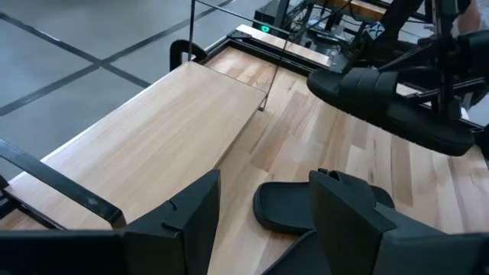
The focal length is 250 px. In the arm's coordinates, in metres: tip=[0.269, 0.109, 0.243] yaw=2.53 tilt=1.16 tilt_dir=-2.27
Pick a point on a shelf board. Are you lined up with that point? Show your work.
Shelf board: at (168, 130)
Where the gripper would land, going straight down: below the picture
Error right in the picture: about -0.107 m
Error up in the picture: about 0.251 m
Picture right, in the arm's axes = (cos(yaw), sin(yaw)) = (cos(2.53), sin(2.53)) = (-0.819, 0.574)
Picture up, in the arm's axes = (-sin(yaw), cos(yaw)) = (-0.574, -0.819)
Move = error right * picture right + error up * picture up = -0.107 * (-0.819, 0.574) + 0.251 * (-0.574, -0.819) = (-0.056, -0.267) m
Target = tip + move = (0.269, 0.109) + (-0.056, -0.267) = (0.213, -0.158) m
Length of the move = sqrt((-0.056)^2 + (-0.267)^2) = 0.273 m
Lined up (within 0.02 m)? 0.273 >= 0.02, so no
